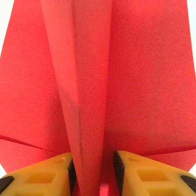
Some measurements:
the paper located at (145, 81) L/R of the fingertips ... right
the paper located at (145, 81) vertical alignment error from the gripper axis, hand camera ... up: 43 millimetres
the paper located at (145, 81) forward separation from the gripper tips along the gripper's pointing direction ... 12 millimetres
